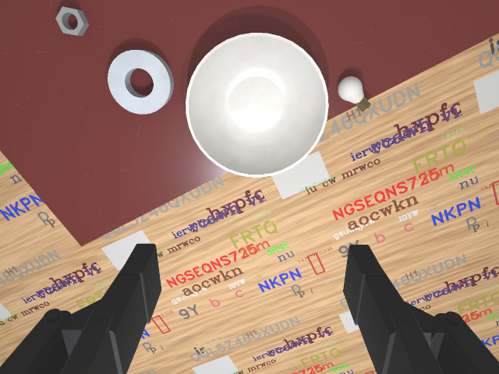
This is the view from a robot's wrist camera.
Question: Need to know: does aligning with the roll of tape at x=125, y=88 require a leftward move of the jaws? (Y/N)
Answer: Y.

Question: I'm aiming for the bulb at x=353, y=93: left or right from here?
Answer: right

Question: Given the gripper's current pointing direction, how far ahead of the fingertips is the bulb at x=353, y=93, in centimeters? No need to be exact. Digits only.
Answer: 27

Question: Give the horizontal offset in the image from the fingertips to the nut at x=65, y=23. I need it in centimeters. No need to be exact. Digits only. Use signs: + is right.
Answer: -20

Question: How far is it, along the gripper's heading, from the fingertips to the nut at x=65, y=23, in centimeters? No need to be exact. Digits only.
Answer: 28

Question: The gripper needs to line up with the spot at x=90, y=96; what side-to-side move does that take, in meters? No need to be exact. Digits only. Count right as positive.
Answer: -0.19

